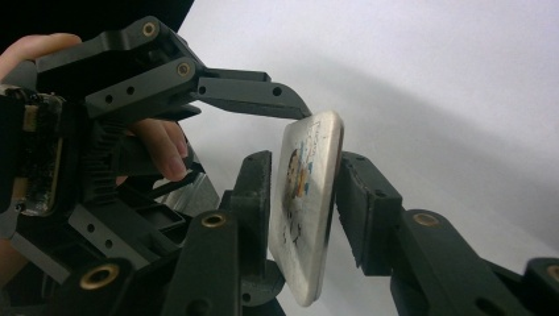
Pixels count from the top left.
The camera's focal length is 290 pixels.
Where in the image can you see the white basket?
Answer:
Not in view.
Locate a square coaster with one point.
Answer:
<310, 203>
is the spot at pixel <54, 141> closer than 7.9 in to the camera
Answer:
Yes.
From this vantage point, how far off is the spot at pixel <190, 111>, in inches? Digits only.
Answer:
5.6
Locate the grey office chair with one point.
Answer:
No grey office chair visible.
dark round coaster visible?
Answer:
No.
